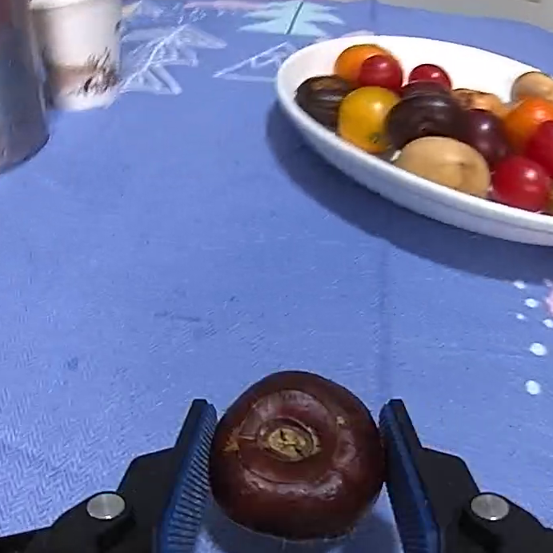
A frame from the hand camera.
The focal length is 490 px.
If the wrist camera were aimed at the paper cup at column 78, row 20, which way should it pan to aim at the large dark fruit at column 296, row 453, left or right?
Right.
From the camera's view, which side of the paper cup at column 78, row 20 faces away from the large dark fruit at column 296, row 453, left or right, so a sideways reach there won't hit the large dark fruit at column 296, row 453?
Left.
